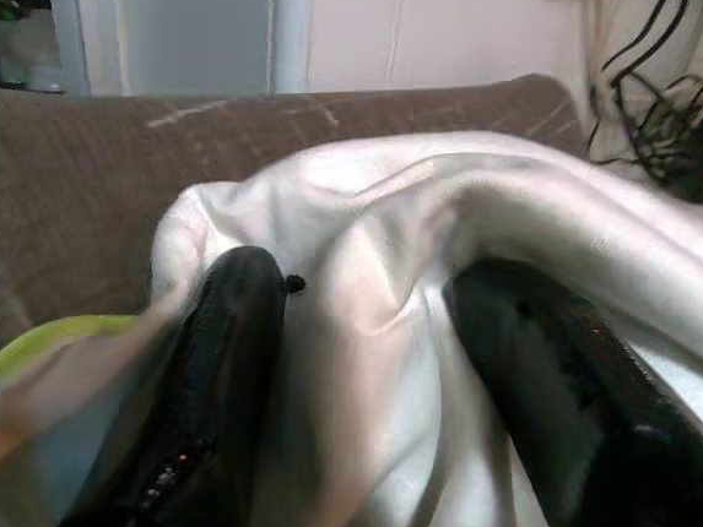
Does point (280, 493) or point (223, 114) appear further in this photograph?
point (223, 114)

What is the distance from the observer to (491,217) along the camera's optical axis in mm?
87

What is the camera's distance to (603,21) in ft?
1.071

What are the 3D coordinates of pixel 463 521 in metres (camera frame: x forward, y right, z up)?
(0.074, 0.016, -0.038)

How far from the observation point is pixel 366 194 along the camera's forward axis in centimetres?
10.2

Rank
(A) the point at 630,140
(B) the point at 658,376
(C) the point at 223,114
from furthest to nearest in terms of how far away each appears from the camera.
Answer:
(A) the point at 630,140 > (C) the point at 223,114 > (B) the point at 658,376

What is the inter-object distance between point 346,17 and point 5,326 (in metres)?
0.149

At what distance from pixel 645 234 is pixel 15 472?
0.097m

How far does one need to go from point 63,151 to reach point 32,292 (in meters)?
0.032

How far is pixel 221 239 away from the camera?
0.340ft

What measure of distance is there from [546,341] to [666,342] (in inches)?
0.86

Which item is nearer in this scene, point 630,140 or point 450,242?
point 450,242

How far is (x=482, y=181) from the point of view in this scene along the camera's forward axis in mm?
87

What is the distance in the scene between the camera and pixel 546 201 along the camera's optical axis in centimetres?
8.2

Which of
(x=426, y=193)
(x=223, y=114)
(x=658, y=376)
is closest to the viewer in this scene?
(x=658, y=376)

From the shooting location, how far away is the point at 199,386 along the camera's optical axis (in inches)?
2.37

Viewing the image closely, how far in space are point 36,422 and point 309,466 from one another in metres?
0.038

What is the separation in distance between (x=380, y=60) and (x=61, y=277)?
5.78 inches

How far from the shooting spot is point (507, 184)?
85 millimetres

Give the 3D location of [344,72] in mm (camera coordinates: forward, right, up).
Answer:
(186, -3, 72)

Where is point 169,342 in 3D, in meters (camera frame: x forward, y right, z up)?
(0.074, -0.027, -0.012)

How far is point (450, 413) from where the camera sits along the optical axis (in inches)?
3.18
